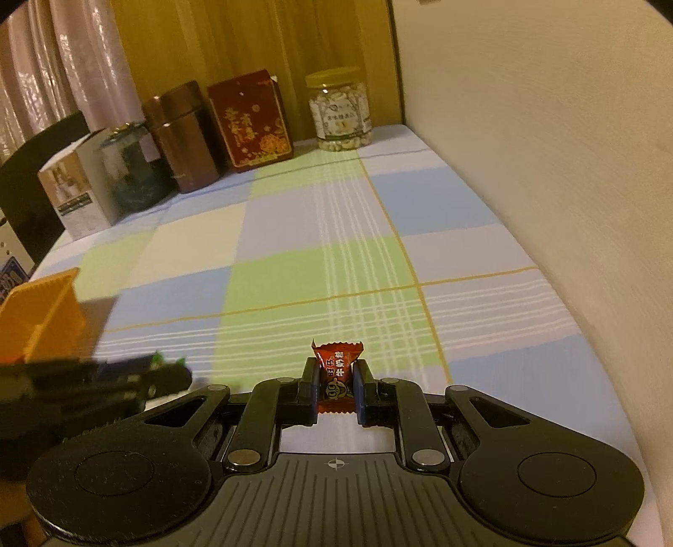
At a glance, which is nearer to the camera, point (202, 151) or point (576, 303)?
point (576, 303)

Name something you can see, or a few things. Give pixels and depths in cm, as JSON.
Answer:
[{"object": "red candy", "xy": [338, 374], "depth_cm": 13.4}]

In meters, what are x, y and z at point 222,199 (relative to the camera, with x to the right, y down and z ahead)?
(-0.178, -0.142, 0.453)

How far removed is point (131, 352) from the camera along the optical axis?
0.852 feet

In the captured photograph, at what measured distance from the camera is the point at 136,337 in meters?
0.274

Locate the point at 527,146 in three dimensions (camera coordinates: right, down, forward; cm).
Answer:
(17.0, -12.8, 22.0)

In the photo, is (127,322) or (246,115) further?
(246,115)

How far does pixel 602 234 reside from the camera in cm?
15.6

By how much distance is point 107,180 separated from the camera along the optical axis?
471mm

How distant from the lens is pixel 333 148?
0.497 meters

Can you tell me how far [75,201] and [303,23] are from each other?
54.7 centimetres

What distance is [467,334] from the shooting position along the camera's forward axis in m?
0.215

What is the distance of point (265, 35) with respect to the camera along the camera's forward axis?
41.4 cm

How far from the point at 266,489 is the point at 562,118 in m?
0.268

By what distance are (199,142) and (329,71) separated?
0.253 meters

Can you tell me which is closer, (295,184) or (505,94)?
(505,94)

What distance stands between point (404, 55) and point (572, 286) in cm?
48.7

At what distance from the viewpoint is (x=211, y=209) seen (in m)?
0.436
